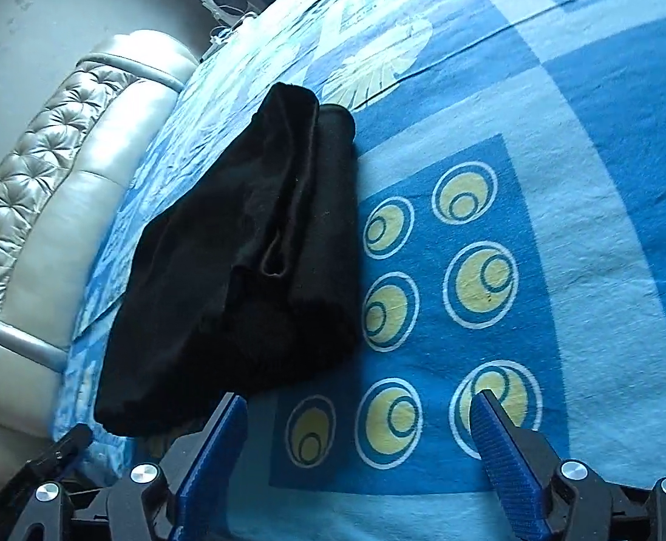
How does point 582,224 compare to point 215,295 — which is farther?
point 215,295

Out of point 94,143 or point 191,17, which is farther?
point 191,17

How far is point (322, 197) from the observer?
166mm

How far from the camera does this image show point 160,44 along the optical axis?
1326 millimetres

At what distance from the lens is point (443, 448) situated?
0.111m

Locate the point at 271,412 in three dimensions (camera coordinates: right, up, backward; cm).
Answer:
(-3.2, -7.1, -17.6)

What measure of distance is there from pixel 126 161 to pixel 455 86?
4.044 feet

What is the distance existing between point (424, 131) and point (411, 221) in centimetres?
6.2

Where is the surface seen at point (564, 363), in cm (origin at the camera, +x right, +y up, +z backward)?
(7.1, -2.8, -9.6)

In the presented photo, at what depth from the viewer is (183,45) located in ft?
4.692

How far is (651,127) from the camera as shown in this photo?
0.100 metres

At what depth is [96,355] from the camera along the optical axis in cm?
54.7

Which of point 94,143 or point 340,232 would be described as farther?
point 94,143

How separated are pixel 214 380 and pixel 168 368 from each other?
28 mm

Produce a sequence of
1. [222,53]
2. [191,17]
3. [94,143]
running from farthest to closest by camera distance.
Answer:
1. [191,17]
2. [222,53]
3. [94,143]

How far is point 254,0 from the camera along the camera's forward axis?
6.700 ft

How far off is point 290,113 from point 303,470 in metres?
0.183

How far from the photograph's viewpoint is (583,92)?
0.424 ft

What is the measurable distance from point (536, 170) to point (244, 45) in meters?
1.024

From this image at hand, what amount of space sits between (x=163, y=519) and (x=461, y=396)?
0.325 feet

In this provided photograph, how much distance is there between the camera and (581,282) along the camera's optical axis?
0.336 ft

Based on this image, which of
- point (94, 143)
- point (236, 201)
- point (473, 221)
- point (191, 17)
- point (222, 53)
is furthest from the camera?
point (191, 17)

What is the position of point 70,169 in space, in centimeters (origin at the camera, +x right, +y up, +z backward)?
(-86.3, 34.8, -96.5)
